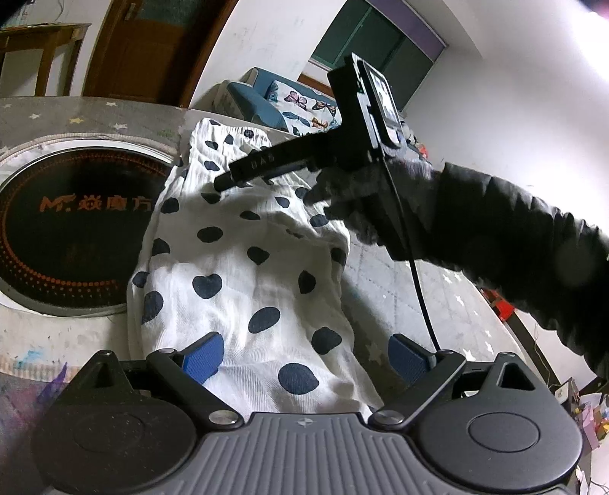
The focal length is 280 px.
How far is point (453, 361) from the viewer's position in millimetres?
85

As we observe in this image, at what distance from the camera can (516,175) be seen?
2.326m

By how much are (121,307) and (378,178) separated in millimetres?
214

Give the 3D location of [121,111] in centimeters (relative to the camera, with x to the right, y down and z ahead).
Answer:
(-30.3, -25.5, 33.3)

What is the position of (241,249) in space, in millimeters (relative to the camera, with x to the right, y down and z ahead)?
(-54, -15, 226)

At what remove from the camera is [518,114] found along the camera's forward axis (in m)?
2.163

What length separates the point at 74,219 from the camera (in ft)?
0.562

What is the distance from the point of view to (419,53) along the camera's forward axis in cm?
274.8

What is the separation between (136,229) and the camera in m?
0.202

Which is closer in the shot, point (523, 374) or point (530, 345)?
point (523, 374)

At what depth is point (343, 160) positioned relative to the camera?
21.7 cm

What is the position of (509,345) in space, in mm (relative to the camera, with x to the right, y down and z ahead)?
(375, 143, 411)

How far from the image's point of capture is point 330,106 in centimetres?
209.7

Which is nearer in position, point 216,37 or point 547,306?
point 547,306

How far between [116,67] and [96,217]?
2.260 meters

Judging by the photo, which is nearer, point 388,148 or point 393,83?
point 388,148

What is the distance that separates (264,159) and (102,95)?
2.341m

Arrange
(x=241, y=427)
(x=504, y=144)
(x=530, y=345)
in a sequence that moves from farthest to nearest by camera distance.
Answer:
(x=504, y=144), (x=530, y=345), (x=241, y=427)

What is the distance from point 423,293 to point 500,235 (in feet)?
0.572

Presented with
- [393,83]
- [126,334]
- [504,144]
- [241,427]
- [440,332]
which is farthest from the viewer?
[393,83]

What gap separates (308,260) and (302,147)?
0.097 metres

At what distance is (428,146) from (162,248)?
3.790m

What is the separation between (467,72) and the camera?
8.382 feet
